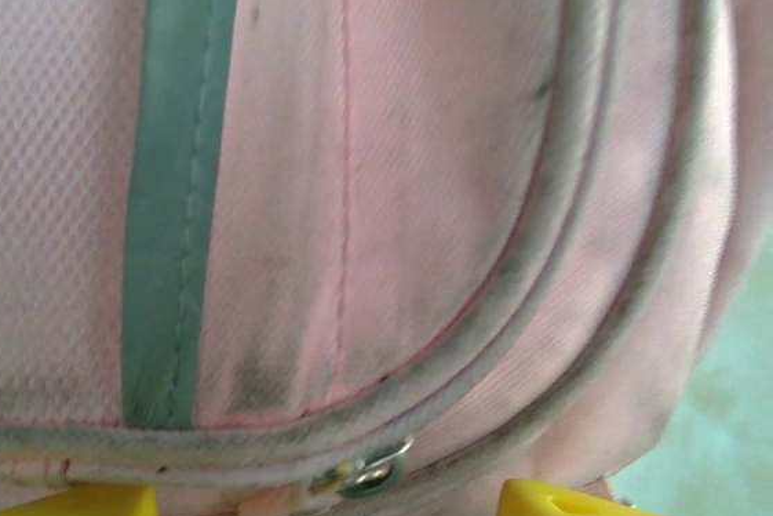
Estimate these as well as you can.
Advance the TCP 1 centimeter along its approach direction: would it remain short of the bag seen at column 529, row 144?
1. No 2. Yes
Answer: 2. Yes
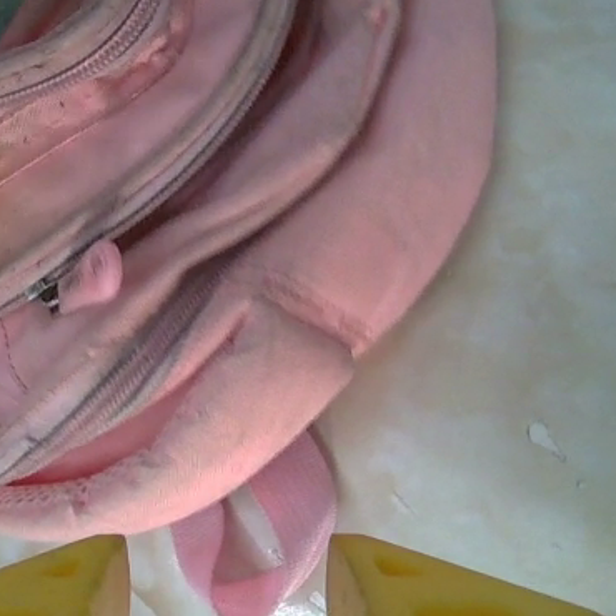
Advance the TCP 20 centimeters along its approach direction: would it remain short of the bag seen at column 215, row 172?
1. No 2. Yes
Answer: 1. No
